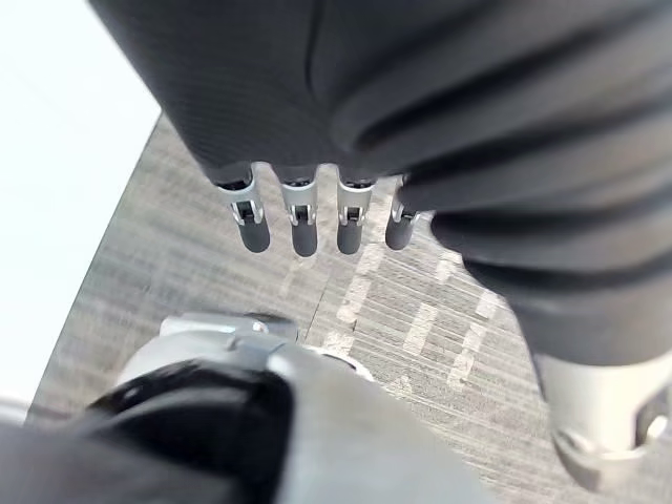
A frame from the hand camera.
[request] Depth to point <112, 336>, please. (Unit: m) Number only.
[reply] 0.59
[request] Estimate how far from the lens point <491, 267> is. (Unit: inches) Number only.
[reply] 3
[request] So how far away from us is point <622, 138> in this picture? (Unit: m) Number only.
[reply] 0.05
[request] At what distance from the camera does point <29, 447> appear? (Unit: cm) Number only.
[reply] 8
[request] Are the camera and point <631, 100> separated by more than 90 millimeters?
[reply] no
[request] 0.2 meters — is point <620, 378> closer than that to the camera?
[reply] yes
